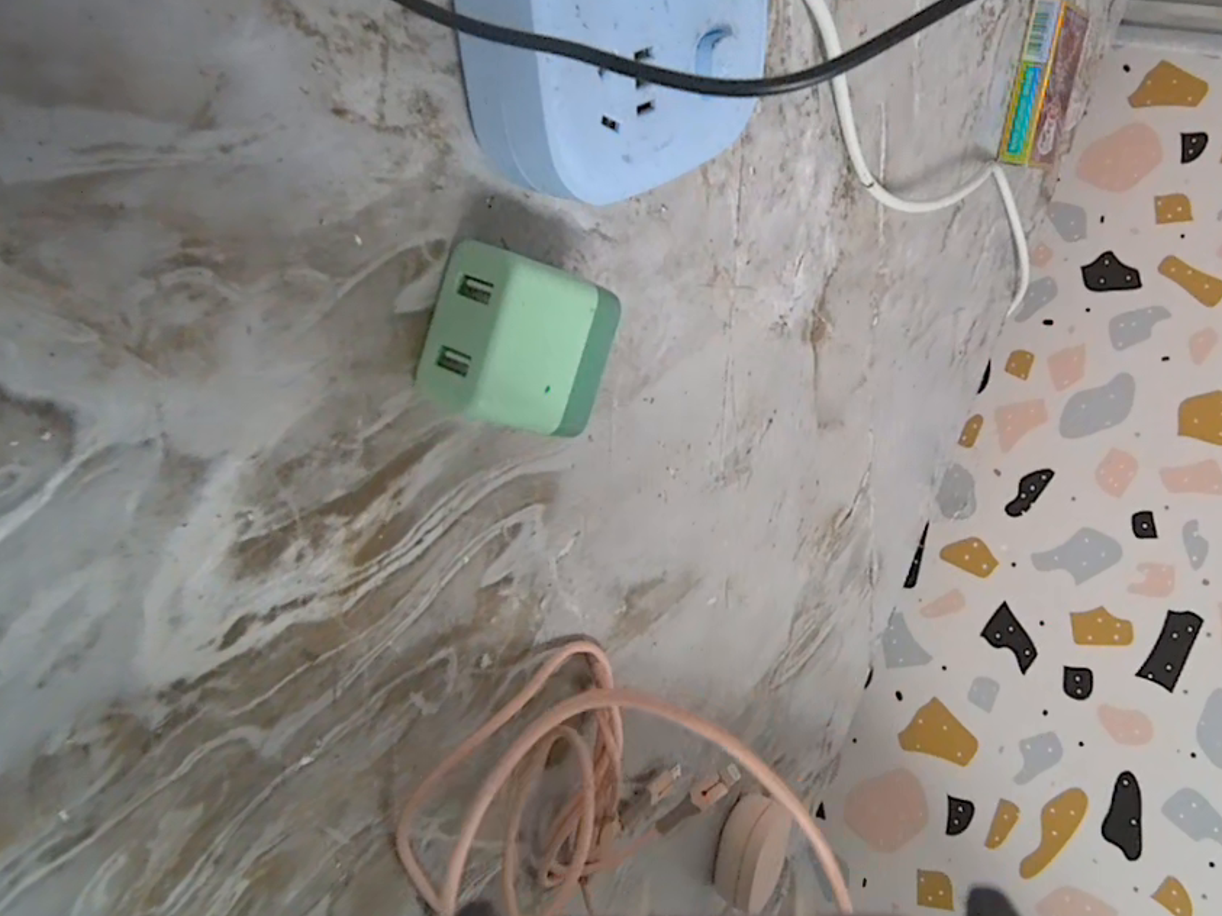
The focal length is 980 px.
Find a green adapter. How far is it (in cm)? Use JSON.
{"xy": [519, 331], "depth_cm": 24.4}
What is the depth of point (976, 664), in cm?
70.6
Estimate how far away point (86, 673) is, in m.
0.202
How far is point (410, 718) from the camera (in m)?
0.288
